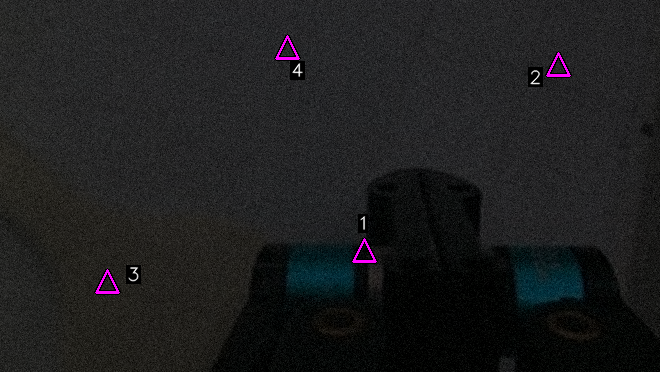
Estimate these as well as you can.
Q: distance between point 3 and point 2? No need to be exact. 99 millimetres
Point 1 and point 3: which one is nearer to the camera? point 1
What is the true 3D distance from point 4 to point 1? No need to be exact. 60 millimetres
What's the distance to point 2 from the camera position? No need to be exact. 130 millimetres
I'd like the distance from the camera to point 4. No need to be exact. 128 millimetres
